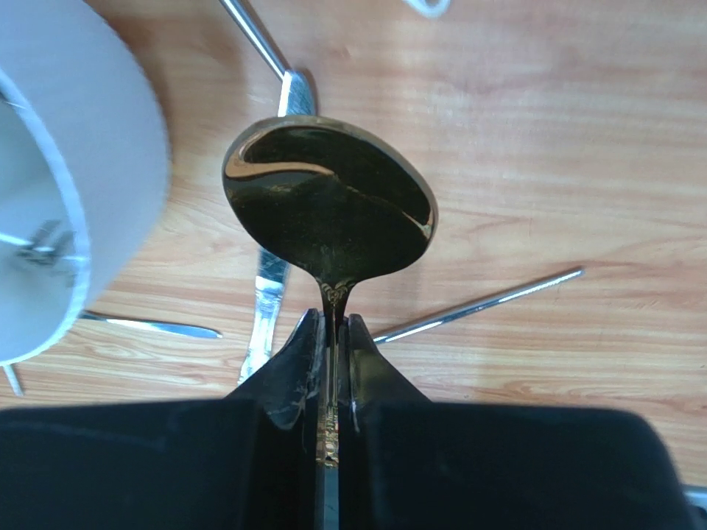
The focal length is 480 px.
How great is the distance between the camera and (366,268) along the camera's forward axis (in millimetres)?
129

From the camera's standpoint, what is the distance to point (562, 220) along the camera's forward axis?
235 mm

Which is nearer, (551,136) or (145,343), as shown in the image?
(551,136)

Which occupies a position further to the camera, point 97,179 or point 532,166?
point 532,166

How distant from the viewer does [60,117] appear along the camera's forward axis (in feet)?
0.47

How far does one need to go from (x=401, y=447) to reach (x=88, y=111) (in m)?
0.17

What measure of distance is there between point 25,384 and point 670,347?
0.42 meters

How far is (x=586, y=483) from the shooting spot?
0.102ft

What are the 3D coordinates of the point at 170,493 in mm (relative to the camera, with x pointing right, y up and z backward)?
(-12, -15, -30)

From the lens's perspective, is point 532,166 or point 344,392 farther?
point 532,166

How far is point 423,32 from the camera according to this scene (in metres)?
0.20

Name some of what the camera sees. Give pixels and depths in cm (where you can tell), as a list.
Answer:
- gold spoon (330, 210): 12.3 cm
- holder (5, 188)

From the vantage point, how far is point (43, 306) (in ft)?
0.68

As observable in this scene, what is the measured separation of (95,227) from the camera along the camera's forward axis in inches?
6.02

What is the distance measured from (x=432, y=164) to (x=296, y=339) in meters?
0.14

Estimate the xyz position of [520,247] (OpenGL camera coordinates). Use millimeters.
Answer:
(85, 9, -245)

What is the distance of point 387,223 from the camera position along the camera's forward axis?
12.4 cm

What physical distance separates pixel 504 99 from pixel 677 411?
8.87 inches
